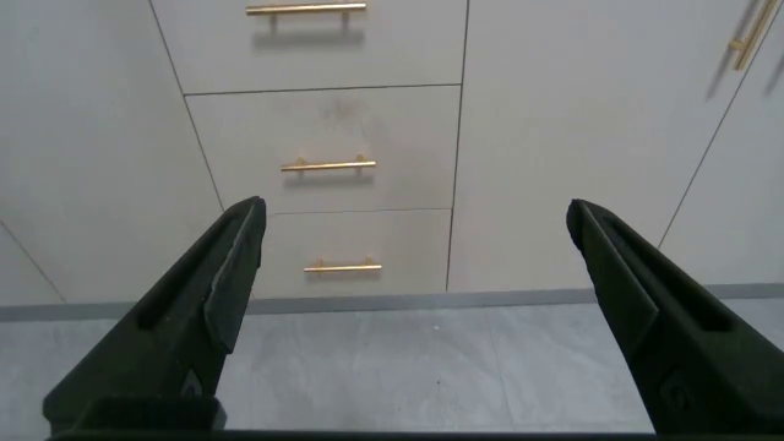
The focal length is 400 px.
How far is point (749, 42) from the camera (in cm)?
59.3
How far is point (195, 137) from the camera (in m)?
0.640
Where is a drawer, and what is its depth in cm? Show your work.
Position in the image: (393, 44)
Edge pixels: (168, 47), (462, 47)
Span in the image = 462 - 168 = 294 px
Physical span ≈ 41.3 cm
Distance = focal length × physical span / span in the image = 400 × 41.3 / 294 = 56.2 cm
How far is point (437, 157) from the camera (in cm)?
70.0
